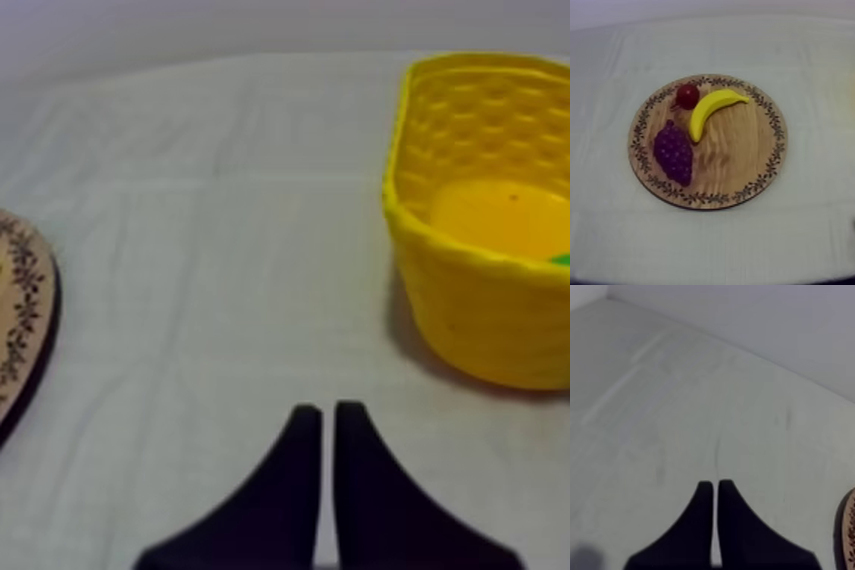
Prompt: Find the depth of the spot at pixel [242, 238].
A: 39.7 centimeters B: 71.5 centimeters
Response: A: 39.7 centimeters

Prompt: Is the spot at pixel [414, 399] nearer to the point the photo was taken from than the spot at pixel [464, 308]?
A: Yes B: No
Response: B: No

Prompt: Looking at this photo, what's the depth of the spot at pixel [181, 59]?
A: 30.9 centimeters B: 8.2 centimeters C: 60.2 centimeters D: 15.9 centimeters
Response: C: 60.2 centimeters

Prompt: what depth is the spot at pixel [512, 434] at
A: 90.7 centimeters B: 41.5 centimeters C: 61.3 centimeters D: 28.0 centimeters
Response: D: 28.0 centimeters

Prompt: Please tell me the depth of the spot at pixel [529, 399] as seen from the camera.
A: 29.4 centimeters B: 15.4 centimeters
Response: A: 29.4 centimeters

